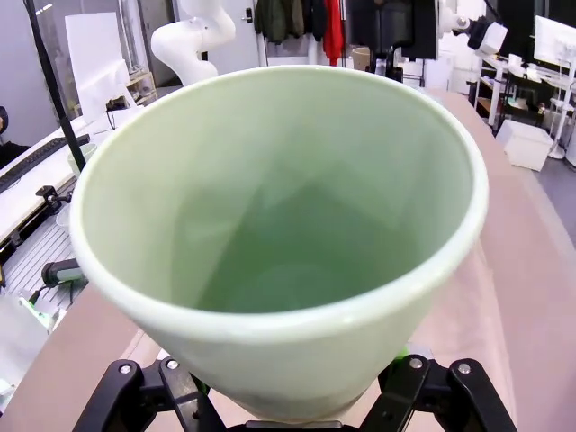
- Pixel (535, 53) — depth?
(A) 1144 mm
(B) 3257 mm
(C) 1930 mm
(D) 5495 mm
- (C) 1930 mm
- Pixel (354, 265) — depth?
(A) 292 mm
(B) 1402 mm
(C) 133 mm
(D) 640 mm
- (C) 133 mm
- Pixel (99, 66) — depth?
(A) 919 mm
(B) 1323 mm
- (A) 919 mm
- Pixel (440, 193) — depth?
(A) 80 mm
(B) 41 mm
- (A) 80 mm
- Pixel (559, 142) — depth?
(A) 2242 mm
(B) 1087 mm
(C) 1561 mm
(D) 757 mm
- (A) 2242 mm
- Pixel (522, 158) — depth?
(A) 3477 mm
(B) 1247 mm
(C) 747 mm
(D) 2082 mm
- (D) 2082 mm
